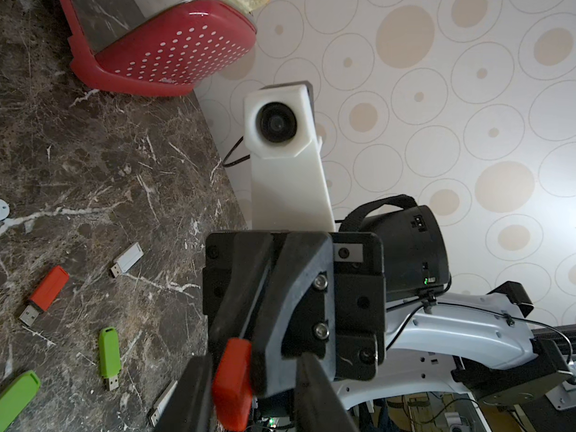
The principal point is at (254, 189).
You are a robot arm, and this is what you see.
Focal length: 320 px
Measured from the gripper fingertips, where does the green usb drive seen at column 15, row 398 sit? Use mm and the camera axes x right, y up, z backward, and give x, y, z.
-178, -94, -143
